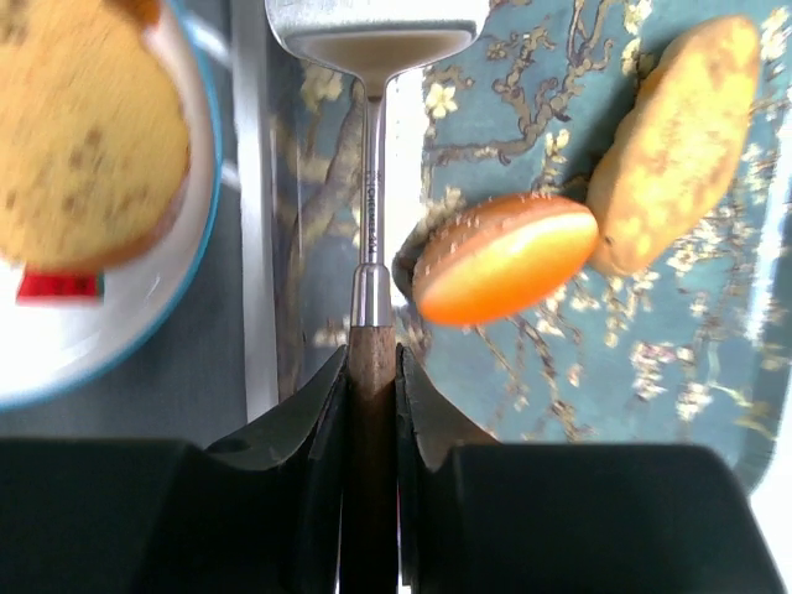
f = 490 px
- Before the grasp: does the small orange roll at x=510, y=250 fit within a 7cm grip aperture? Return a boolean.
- True
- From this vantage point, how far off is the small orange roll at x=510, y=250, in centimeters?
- About 19.2cm
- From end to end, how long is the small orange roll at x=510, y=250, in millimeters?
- About 81mm
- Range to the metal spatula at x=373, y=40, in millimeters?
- About 124mm
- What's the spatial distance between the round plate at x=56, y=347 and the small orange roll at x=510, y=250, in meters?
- About 0.189m
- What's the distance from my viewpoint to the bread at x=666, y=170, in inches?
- About 8.3in
